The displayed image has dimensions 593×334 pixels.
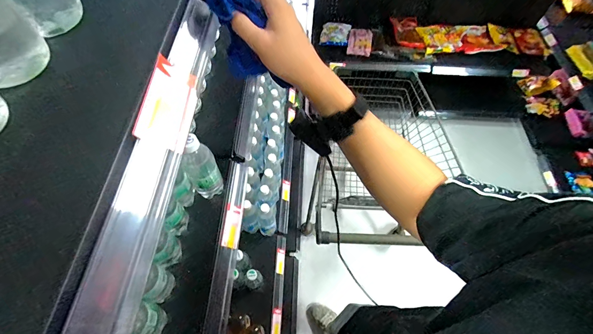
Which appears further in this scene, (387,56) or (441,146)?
(387,56)

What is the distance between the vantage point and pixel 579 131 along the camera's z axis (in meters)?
1.610

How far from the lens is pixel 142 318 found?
441 millimetres

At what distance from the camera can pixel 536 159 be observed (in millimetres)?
1674

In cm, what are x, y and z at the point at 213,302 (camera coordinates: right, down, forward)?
(-16.5, 26.9, 59.3)

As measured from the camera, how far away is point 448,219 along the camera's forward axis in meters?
0.368

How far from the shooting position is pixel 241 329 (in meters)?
0.897

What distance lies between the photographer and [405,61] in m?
1.618

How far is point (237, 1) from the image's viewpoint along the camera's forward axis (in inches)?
13.93

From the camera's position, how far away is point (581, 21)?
1815 millimetres

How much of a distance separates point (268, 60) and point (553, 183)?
1855 mm

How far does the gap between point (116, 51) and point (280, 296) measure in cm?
95.8

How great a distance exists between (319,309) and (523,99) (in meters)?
1.638

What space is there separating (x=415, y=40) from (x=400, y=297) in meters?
1.361

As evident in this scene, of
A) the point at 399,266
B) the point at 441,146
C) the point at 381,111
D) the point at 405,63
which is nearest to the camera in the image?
the point at 441,146

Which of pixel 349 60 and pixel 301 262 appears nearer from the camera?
pixel 301 262

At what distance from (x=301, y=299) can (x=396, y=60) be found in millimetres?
1333

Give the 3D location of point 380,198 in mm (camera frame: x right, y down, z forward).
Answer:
(120, 45, 427)

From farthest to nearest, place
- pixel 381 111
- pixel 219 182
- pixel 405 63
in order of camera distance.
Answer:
pixel 405 63 → pixel 381 111 → pixel 219 182

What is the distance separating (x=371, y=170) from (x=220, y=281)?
0.398m

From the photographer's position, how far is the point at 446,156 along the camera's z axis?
3.370 feet

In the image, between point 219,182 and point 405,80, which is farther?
point 405,80

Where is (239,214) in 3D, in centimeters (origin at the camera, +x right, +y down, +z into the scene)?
(-12.5, 10.4, 65.6)
